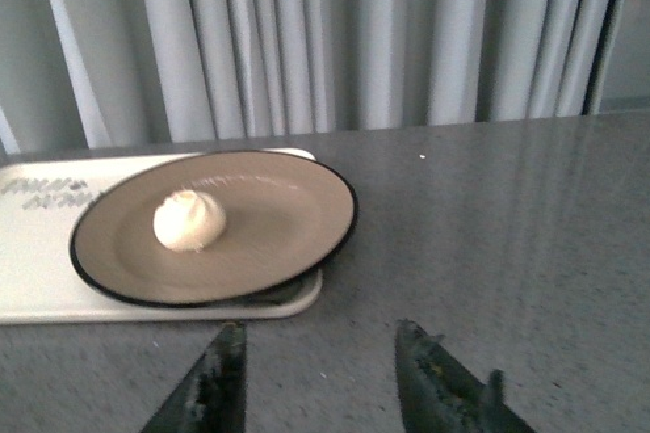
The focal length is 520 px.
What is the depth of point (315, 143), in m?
0.65
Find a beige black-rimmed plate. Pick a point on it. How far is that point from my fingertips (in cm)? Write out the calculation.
Where the fingertips would meet: pixel (309, 335), depth ~ 10.0 cm
Beige black-rimmed plate: pixel (289, 205), depth ~ 45.9 cm
Forward = object depth - fingertip depth = 45.9 - 10.0 = 35.9 cm
Right of the fingertips ~ 1.1 cm
Down from the fingertips ~ -3.4 cm
Straight-line distance = sqrt(forward**2 + right**2 + down**2) = sqrt(35.9**2 + 1.1**2 + (-3.4)**2) = 36.1 cm
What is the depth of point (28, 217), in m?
0.54
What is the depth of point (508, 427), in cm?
6.9
